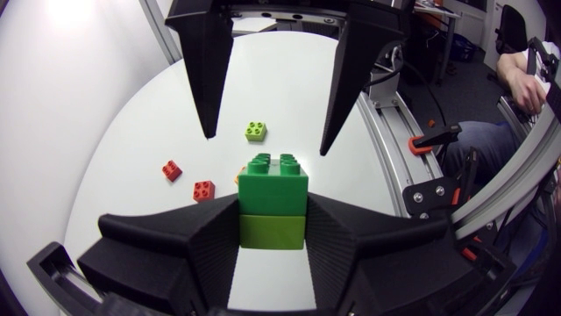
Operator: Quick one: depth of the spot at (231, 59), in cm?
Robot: Roughly 65 centimeters from the viewpoint.
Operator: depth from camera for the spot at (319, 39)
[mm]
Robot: The spot at (319, 39) sits about 618 millimeters away.
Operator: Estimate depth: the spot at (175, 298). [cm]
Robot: The spot at (175, 298) sits about 3 centimeters away.
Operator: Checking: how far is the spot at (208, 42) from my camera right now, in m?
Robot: It's roughly 0.10 meters from the lens.
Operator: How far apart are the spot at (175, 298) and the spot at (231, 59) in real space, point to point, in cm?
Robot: They're about 72 centimeters apart.
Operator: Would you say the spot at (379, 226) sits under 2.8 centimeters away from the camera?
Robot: no
